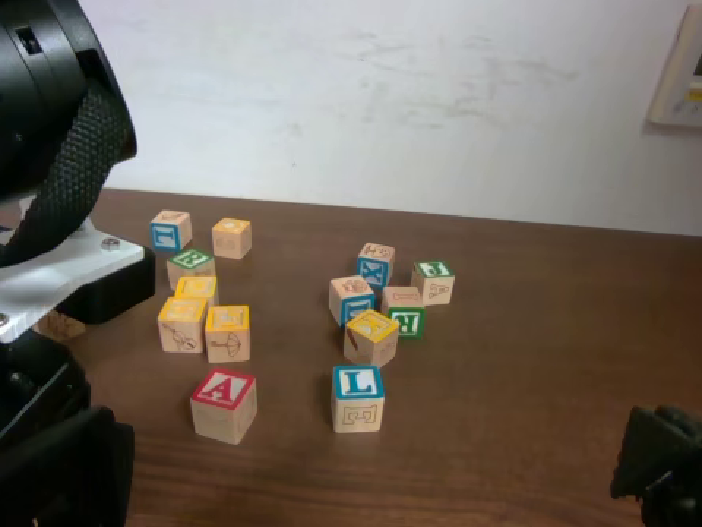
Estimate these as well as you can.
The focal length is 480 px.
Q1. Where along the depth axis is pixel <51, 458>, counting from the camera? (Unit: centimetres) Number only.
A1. 6.9

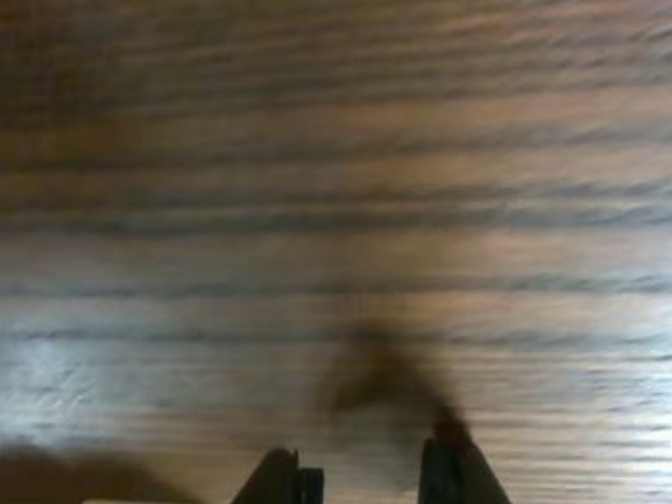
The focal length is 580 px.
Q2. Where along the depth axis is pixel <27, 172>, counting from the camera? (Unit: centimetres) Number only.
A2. 9.1

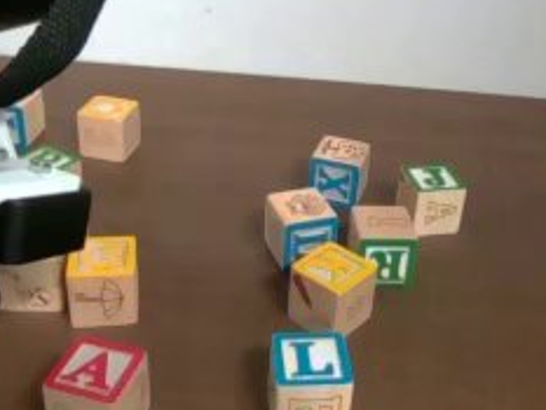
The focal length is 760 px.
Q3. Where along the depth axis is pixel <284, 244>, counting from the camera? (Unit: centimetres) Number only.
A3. 39.4

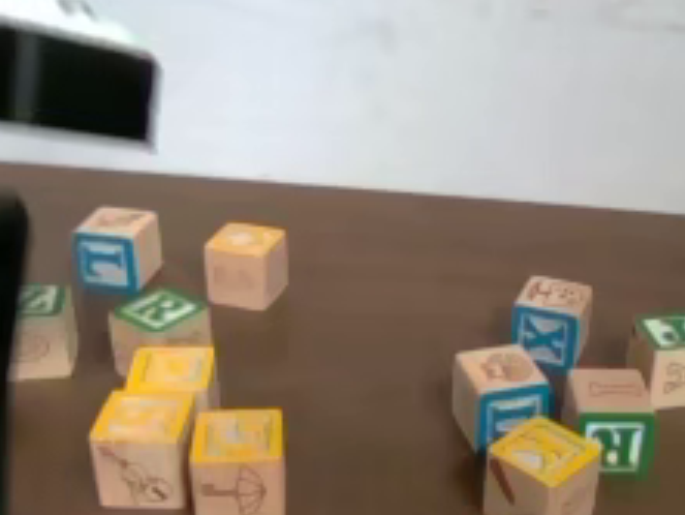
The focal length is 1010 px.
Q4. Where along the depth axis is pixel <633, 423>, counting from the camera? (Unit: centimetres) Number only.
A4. 37.0

